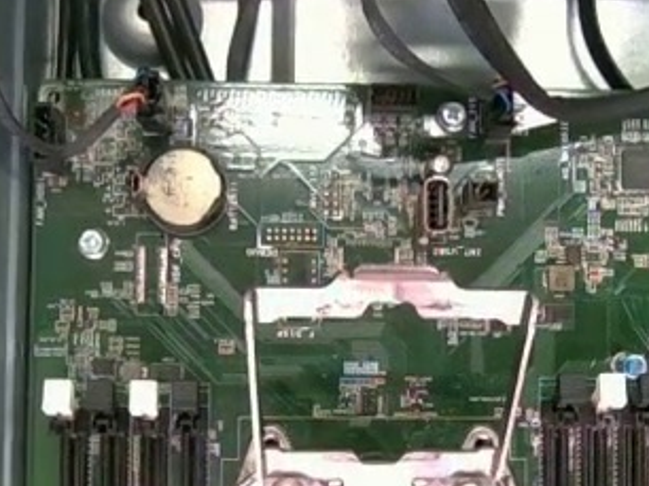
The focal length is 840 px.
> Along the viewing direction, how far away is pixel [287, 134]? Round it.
The depth is 23 cm.
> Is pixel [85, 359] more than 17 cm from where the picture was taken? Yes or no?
yes
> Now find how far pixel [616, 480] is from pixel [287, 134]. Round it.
About 13 cm, straight-line.
